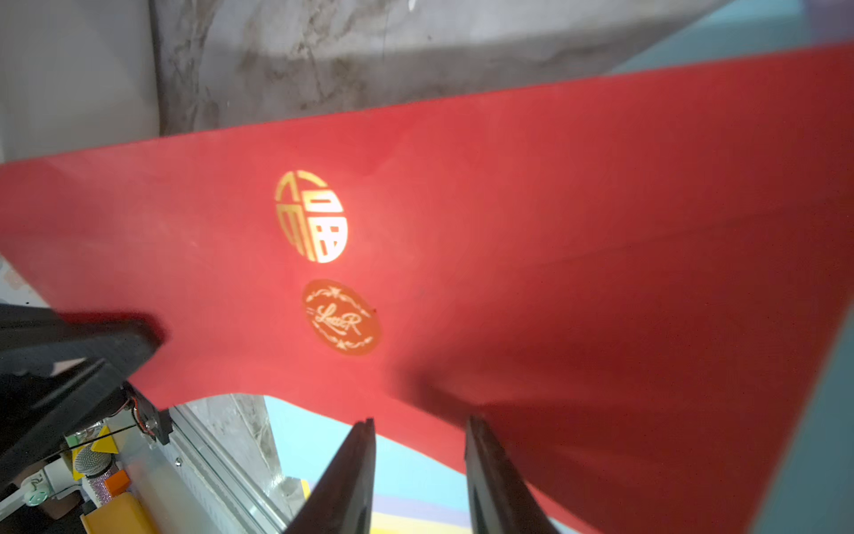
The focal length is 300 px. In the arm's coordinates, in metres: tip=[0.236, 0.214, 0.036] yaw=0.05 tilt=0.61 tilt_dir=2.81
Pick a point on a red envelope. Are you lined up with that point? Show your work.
Red envelope: pixel (570, 260)
Where the gripper would land, going straight down: (435, 418)
Error right in the image ≈ 0.035 m
Error up in the image ≈ 0.056 m
Image right, in the arm's axes = (cos(yaw), sin(yaw)) = (cos(0.05), sin(0.05)) = (0.999, 0.050)
Image up, in the arm's axes = (-sin(yaw), cos(yaw)) = (-0.050, 0.999)
Move = error right × image right + error up × image up = 0.035 × (0.999, 0.050) + 0.056 × (-0.050, 0.999) = (0.032, 0.058) m
New position = tip + move = (0.236, 0.214) + (0.032, 0.058) = (0.268, 0.272) m
Distance to move = √(0.032² + 0.058²) = 0.066 m
Lined up (within 0.02 m)? 0.066 ≥ 0.02, so no
